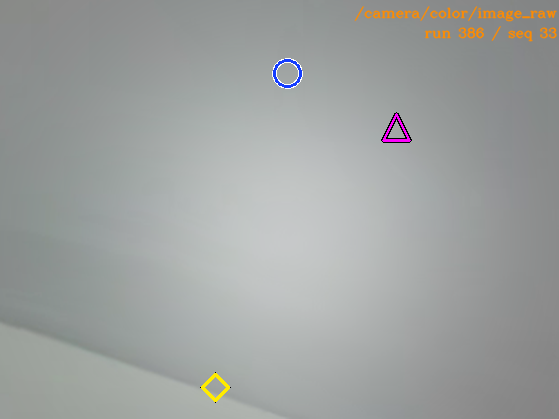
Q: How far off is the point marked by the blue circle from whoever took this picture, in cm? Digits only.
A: 18.7
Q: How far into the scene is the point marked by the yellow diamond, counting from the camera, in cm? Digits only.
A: 29.6
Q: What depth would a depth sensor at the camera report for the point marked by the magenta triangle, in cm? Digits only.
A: 18.6
